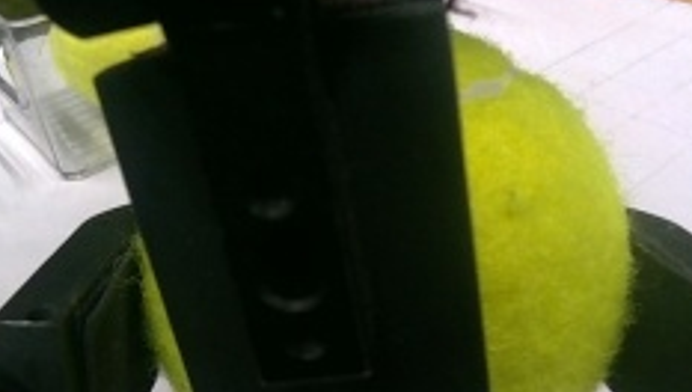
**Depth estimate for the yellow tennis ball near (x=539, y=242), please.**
Roughly 0.056 meters.

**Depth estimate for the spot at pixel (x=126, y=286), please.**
Roughly 0.077 meters.

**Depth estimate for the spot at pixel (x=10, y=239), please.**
Roughly 0.247 meters.

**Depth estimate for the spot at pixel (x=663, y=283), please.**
Roughly 0.078 meters.

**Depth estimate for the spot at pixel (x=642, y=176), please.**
Roughly 0.264 meters.

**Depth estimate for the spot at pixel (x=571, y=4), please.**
Roughly 0.420 meters.

